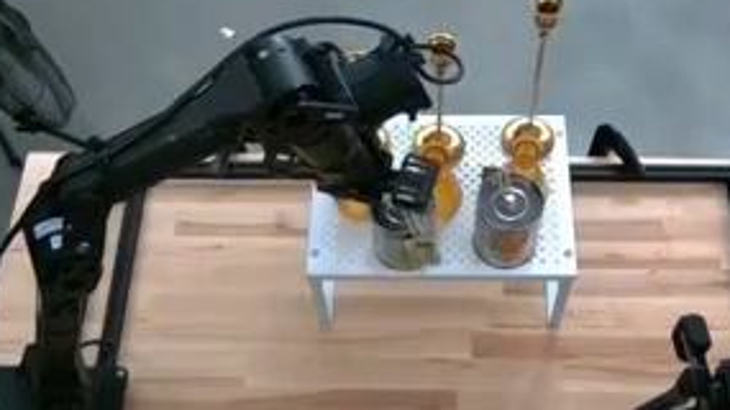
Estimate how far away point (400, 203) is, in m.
0.801
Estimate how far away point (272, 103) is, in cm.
64.5
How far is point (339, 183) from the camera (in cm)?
80.3
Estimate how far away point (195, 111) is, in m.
0.663
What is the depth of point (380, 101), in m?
0.709
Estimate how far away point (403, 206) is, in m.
0.801
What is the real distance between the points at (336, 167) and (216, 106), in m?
0.144
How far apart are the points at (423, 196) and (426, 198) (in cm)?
0.4
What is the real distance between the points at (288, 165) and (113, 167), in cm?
20.9
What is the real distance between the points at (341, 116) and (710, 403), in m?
0.495
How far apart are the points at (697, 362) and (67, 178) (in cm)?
65.5
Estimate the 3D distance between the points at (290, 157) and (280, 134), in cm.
15.4
